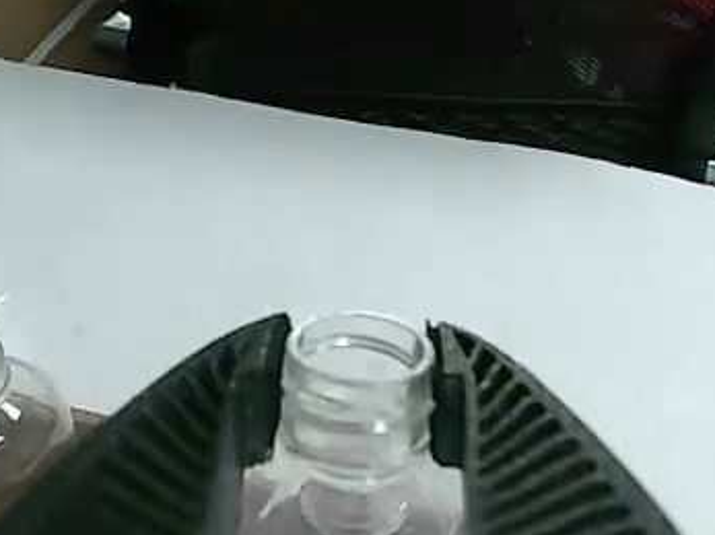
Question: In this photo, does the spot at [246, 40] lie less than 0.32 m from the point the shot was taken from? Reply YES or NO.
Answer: NO.

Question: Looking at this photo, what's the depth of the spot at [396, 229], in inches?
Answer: 17.1 in.

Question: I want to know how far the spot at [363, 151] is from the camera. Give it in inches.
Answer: 18.9 in.

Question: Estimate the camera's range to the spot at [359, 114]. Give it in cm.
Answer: 64.1 cm.

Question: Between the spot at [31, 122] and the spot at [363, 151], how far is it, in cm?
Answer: 17.1 cm.

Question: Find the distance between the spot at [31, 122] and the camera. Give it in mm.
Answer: 483 mm.

